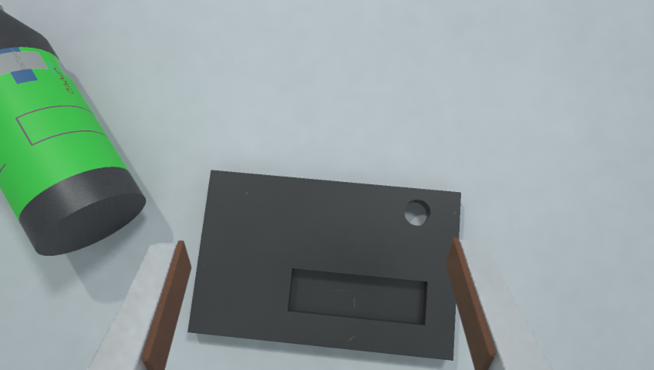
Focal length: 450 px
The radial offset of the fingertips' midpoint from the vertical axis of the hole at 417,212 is 4.9 centimetres.
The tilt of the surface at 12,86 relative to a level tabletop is 23°.
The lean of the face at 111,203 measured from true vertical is 0°.
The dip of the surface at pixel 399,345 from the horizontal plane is 0°.
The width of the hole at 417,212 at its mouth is 1.3 centimetres.
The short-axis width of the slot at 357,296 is 2.0 centimetres.
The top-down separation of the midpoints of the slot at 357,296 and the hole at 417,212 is 5.0 centimetres.
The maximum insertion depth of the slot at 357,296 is 0.8 centimetres.
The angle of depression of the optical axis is 80°.
